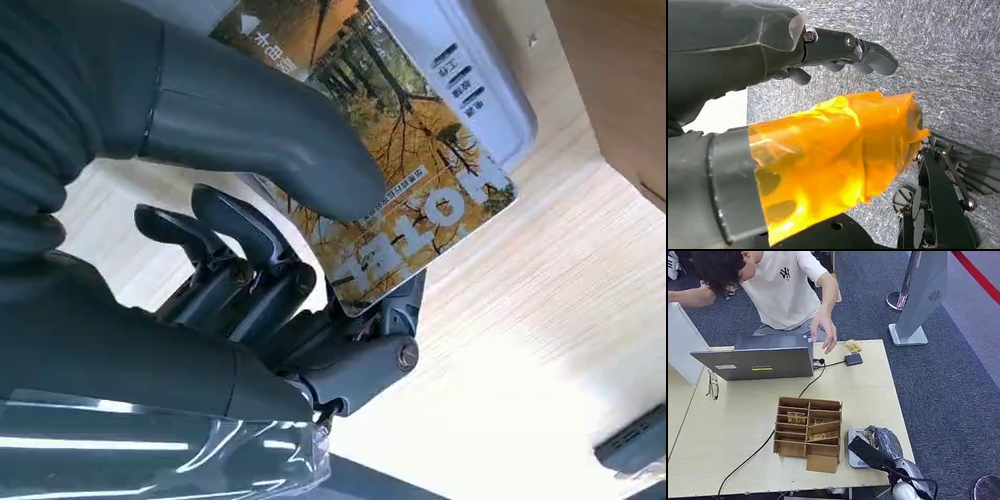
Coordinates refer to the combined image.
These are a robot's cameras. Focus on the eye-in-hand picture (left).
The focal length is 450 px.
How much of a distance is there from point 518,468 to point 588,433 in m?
0.07

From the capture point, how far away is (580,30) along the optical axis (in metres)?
0.14

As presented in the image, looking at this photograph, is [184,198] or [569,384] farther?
[569,384]

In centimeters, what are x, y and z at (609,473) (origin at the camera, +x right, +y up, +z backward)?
(27.0, -21.9, -41.1)

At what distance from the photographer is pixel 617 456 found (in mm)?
350

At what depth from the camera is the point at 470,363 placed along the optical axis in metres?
0.26

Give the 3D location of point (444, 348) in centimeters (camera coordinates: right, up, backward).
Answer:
(6.2, -5.5, -24.5)

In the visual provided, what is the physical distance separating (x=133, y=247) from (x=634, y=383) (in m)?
0.34

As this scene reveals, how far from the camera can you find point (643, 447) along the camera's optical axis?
0.34 meters

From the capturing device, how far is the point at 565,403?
30.9 centimetres

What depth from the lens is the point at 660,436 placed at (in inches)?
13.34

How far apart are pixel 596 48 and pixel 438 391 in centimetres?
20.6

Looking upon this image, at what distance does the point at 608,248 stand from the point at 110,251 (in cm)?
22.9

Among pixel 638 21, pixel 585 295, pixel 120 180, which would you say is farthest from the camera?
pixel 585 295

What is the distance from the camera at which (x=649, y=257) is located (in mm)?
224

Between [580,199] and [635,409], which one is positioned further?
[635,409]

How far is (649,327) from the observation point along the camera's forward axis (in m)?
0.27
